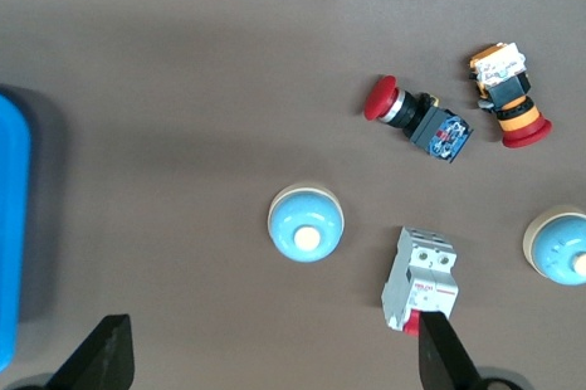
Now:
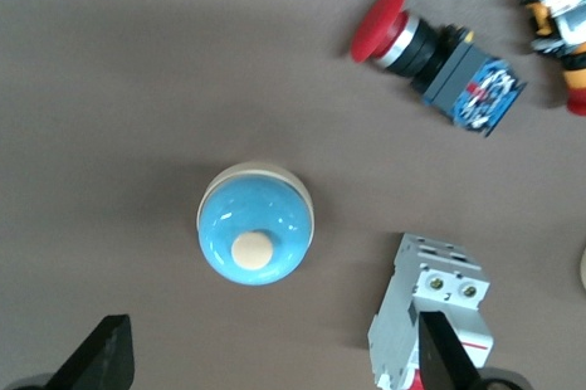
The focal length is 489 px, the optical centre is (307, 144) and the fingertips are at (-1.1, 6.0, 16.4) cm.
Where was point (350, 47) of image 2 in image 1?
[363, 109]
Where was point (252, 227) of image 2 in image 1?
[305, 224]
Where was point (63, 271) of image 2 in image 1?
[179, 255]
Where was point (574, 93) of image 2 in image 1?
[505, 133]
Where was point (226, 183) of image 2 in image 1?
[288, 196]
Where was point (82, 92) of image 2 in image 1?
[195, 139]
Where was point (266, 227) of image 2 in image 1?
[314, 224]
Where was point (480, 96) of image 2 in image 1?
[445, 138]
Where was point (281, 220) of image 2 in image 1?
[323, 220]
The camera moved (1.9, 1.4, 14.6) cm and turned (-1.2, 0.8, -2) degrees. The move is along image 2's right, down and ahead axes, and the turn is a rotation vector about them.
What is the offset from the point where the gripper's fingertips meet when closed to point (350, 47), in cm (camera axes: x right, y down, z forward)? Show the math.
Match in image 1: (363, 109)
Lens distortion: small
With the camera's turn undone = (363, 109) rotated by (1.2, -0.8, 2) degrees = (358, 101)
Disparity in y = 101 − 47 = 54 px
Pixels from centre = 101 − 144 = -43 px
Depth = (focal length × move down − pixels from centre × move ahead) / disparity = (489 × 1.4 − (-43) × 14.6) / 54 = (684.6 − (-627.8)) / 54 = 1312.4 / 54 = 24.3 cm
Right of the camera = (x − centre x) × depth / focal length = (350 − 307) × 24.3 / 489 = 2.1 cm
Down from the camera = (y − centre y) × depth / focal length = (47 − 144) × 24.3 / 489 = -4.8 cm
From the fingertips = (right, down, depth) − fingertips = (2.1, -4.8, 24.3) − (-1.1, 6.0, 16.4) = (3.2, -10.8, 7.9) cm
Is that point where the fingertips would close? no
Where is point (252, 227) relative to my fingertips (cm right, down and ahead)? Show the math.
Match in image 1: (305, 224)
Lens distortion: small
With the camera's turn undone = (305, 224) rotated by (1.2, -0.8, 2) degrees = (296, 213)
Disparity in x = 296 − 252 = 44 px
Pixels from centre = 296 − 307 = -11 px
Depth = (focal length × move right − pixels from centre × move ahead) / disparity = (489 × 1.9 − (-11) × 14.6) / 44 = (929.1 − (-160.6)) / 44 = 1089.7 / 44 = 24.8 cm
Right of the camera = (x − centre x) × depth / focal length = (252 − 307) × 24.8 / 489 = -2.8 cm
Down from the camera = (y − centre y) × depth / focal length = (227 − 144) × 24.8 / 489 = 4.2 cm
From the fingertips = (right, down, depth) − fingertips = (-2.8, 4.2, 24.8) − (-1.1, 6.0, 16.4) = (-1.7, -1.8, 8.4) cm
Is that point where the fingertips would close? no
